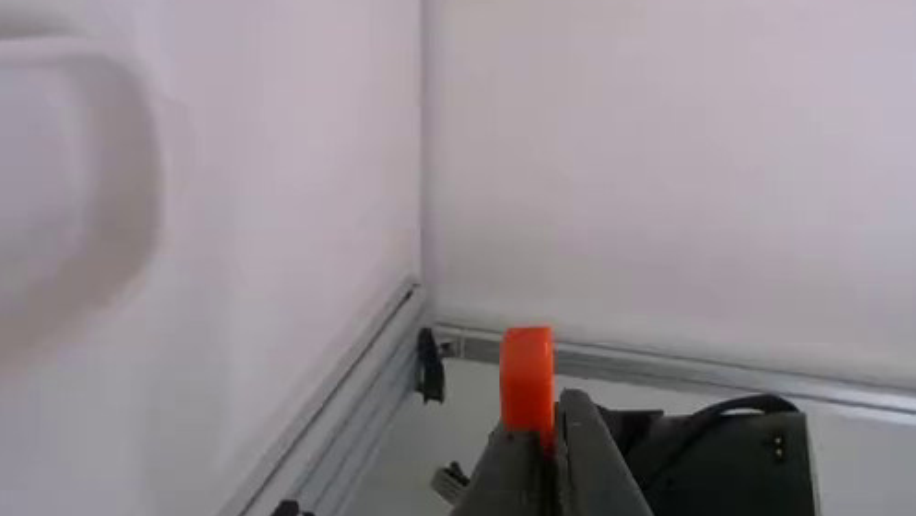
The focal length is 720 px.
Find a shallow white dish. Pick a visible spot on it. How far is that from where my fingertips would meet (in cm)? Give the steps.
Where the fingertips would meet: at (548, 434), depth ≈ 9.5 cm
Shallow white dish: at (52, 175), depth ≈ 37.6 cm
Ahead = object depth - fingertip depth = 37.6 - 9.5 = 28.1 cm
Right of the fingertips ≈ -26.0 cm
Down from the fingertips ≈ -3.3 cm
Total distance = sqrt(ahead^2 + right^2 + down^2) = sqrt(28.1^2 + (-26.0)^2 + (-3.3)^2) = 38.4 cm
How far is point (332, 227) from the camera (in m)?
0.737
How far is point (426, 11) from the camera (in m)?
0.947
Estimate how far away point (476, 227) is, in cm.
101.9
